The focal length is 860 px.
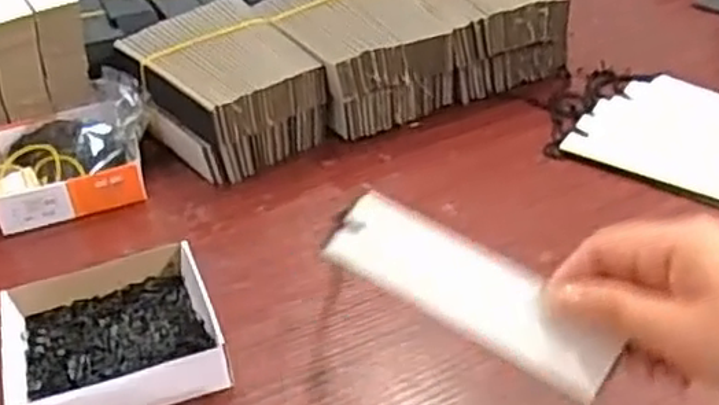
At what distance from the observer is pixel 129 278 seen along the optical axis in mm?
487

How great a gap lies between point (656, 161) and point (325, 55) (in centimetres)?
22.2

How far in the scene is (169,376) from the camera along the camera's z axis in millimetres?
410

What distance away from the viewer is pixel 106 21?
0.669 meters

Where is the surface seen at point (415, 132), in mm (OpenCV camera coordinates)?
(39, -51, 627)

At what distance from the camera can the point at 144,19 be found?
26.46 inches

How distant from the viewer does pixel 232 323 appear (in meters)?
0.456

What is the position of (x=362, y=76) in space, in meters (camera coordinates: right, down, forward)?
(0.002, -0.086, 0.589)

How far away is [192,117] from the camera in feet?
1.908

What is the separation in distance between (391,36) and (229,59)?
11.2cm

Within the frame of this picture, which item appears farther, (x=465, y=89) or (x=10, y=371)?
(x=465, y=89)

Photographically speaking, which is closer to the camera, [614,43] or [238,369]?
[238,369]

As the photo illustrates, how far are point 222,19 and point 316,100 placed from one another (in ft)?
0.335

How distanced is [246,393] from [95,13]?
0.394 m

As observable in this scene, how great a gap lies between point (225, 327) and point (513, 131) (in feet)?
0.864

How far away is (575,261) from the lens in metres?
0.350

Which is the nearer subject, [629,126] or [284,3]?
[629,126]

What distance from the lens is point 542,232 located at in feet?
1.654

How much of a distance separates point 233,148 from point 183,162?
0.063 metres

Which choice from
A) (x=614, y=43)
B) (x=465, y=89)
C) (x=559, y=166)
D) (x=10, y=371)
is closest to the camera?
(x=10, y=371)

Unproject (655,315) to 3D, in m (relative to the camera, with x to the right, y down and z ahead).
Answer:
(0.106, 0.040, 0.317)

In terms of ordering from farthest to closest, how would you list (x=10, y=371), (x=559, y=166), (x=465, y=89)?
(x=465, y=89)
(x=559, y=166)
(x=10, y=371)

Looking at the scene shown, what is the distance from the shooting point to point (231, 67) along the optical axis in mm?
579
